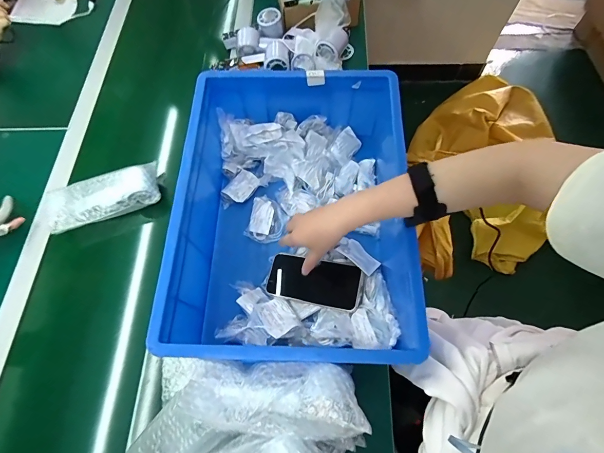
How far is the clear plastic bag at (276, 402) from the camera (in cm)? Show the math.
Edge pixels: (182, 401), (357, 402)
Physical size ≈ 19.4 cm
Size in pixels = √((357 − 182)² + (402 − 401)²) = 175 px
Focal length ≈ 330 px
Depth = focal length × physical size ÷ size in pixels = 330 × 19.4 ÷ 175 = 36.6 cm
